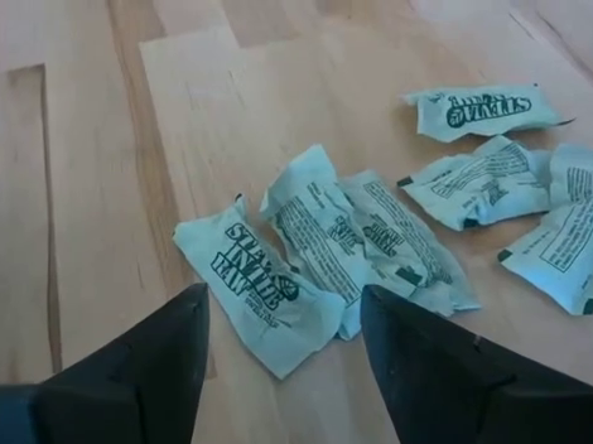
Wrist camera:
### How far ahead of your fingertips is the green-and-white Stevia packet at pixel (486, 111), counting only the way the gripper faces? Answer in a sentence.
The remaining forward travel before the fingers are even with the green-and-white Stevia packet at pixel (486, 111) is 2.5 inches.

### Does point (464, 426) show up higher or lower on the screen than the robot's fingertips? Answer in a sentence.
Point (464, 426) is lower in the photo.

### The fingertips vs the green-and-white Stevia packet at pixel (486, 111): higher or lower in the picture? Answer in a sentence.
The fingertips are lower in the picture.

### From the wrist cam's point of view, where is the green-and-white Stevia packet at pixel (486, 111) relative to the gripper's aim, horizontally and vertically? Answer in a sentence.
Lining the jaws up with the green-and-white Stevia packet at pixel (486, 111) requires a translation of 3.1 inches to the right and 1.8 inches up.

